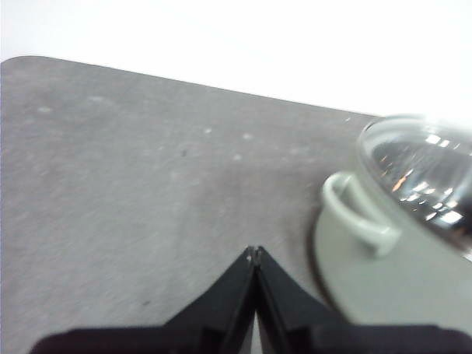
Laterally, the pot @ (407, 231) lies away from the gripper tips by 104 mm right.
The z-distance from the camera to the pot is 245 mm.
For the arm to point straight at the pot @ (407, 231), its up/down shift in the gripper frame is 43 mm down.
